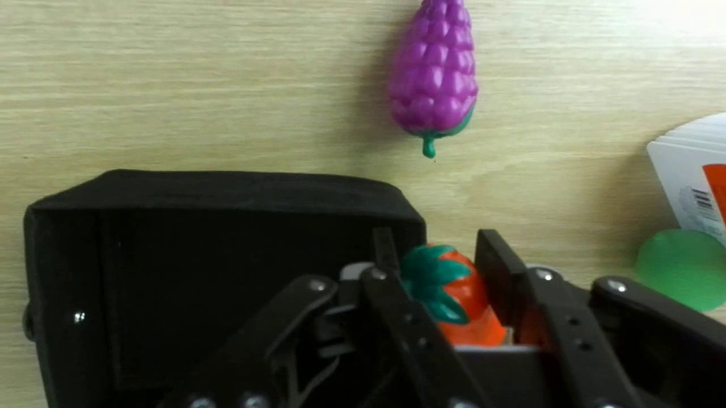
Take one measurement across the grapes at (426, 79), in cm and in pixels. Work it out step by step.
Physical size ≈ 4.2 cm
Opposite edges: (389, 83), (474, 74)
Size in the image = sqrt((474 - 389)^2 + (83 - 74)^2) = 85 px
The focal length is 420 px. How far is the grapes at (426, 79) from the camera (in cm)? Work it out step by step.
Distance = focal length * physical size / size in the image = 420 * 4.2 / 85 = 20.8 cm
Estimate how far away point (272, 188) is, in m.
0.207
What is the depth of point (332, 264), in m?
0.252
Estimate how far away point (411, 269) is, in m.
0.159
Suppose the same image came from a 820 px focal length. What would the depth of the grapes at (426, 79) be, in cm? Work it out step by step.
Distance = focal length * physical size / size in the image = 820 * 4.2 / 85 = 40.5 cm
